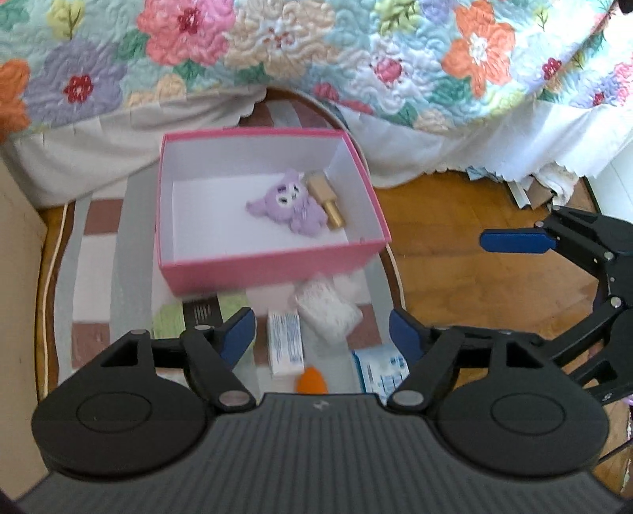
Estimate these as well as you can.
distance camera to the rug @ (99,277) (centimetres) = 32.9
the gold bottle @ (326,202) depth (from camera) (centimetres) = 46.7
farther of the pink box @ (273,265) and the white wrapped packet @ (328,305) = white wrapped packet
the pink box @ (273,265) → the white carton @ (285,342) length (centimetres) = 10.0
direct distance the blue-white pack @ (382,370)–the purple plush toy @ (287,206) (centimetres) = 27.2
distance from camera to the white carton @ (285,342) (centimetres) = 35.3
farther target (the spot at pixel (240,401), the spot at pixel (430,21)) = spot at pixel (430,21)
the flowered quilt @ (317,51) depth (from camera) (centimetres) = 32.7
